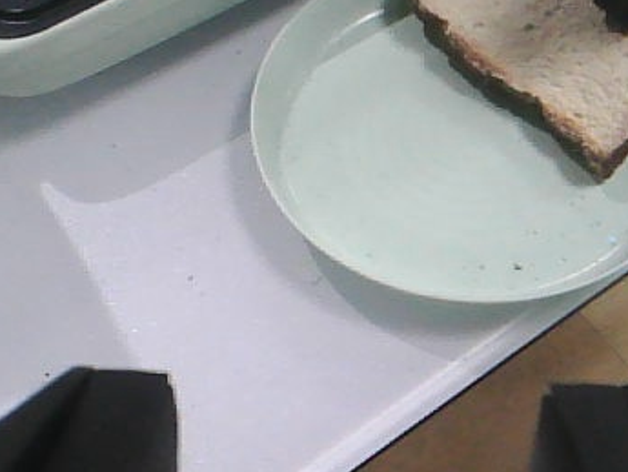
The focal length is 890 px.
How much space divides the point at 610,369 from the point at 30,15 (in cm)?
94.2

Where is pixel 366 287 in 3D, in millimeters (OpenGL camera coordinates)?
(20, -20, -344)

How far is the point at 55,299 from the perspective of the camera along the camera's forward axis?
0.355 m

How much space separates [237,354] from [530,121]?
0.515ft

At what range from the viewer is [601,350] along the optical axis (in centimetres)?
113.6

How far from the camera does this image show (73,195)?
380 millimetres

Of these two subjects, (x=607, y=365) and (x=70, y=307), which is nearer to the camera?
(x=70, y=307)

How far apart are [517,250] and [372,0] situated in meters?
0.143

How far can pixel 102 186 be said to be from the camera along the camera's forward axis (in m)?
0.381

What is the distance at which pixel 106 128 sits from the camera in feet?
1.304

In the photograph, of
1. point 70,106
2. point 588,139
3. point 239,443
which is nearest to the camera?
point 239,443

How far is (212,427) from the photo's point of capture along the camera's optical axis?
322 mm

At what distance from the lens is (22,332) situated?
13.72 inches

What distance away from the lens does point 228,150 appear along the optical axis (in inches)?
15.17

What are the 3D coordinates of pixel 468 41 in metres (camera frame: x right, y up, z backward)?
(0.064, 0.081, -0.368)

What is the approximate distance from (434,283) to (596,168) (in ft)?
0.264

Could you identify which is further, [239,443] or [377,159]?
[377,159]

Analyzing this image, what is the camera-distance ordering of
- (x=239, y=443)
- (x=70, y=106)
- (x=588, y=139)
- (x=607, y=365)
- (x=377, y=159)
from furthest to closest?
(x=607, y=365) → (x=70, y=106) → (x=377, y=159) → (x=588, y=139) → (x=239, y=443)

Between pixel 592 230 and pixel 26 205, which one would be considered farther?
pixel 26 205

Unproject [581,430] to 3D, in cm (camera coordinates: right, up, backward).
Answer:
(2.9, -2.1, -9.7)

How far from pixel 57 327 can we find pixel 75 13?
121 millimetres

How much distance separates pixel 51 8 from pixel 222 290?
0.130 metres

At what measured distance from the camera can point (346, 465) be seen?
1.028ft
